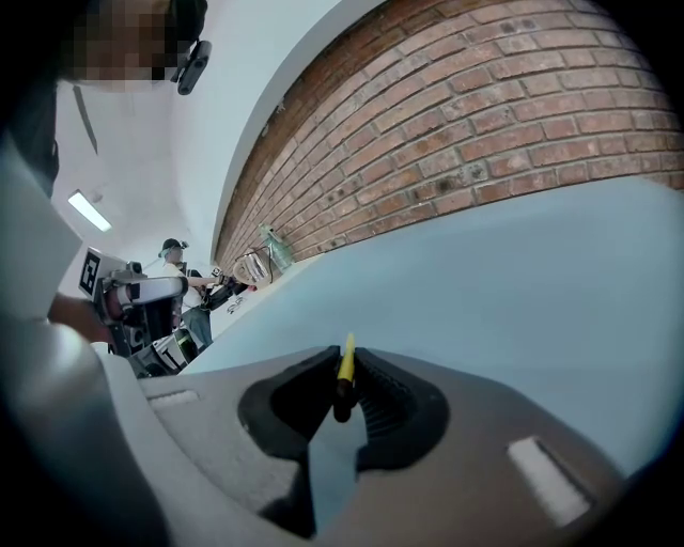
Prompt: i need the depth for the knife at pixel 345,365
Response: around 9.8 cm

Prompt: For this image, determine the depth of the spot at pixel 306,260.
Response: around 86.8 cm

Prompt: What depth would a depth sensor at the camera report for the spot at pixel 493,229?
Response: around 23.2 cm

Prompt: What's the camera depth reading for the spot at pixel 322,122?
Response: around 44.6 cm

